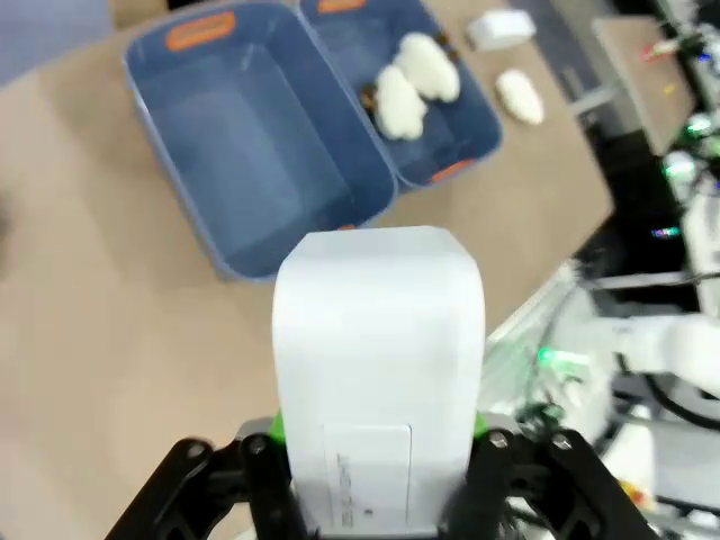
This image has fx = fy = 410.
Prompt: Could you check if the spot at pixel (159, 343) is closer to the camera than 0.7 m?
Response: yes

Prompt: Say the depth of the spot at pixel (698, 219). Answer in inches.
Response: The spot at pixel (698, 219) sits about 53.7 in away.

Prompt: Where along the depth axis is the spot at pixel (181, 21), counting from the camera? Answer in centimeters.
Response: Maybe 33.1 cm.

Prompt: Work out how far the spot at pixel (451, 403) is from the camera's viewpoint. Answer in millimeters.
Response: Close to 88 mm.

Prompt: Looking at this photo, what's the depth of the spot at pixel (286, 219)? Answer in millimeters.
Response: The camera is 445 mm from the spot at pixel (286, 219).

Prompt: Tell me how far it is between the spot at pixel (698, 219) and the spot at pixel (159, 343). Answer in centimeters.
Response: Close to 201.0 cm.

